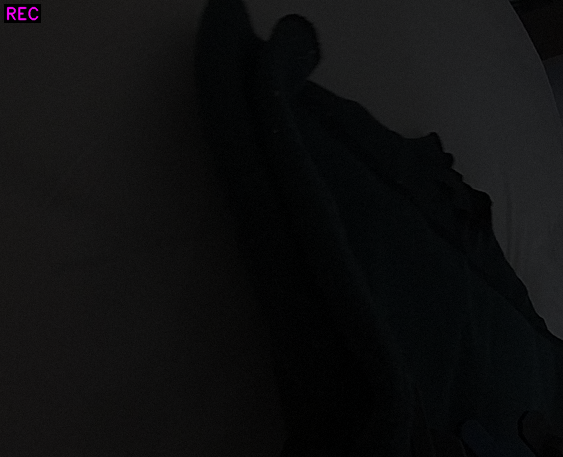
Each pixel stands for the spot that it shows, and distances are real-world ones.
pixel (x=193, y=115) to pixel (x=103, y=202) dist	0.06 m
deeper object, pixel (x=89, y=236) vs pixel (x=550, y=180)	pixel (x=550, y=180)
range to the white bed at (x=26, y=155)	0.13 m
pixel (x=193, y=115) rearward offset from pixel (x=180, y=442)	0.05 m
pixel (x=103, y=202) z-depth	0.15 m
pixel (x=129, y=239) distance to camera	0.15 m
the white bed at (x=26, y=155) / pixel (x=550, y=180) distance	0.79 m
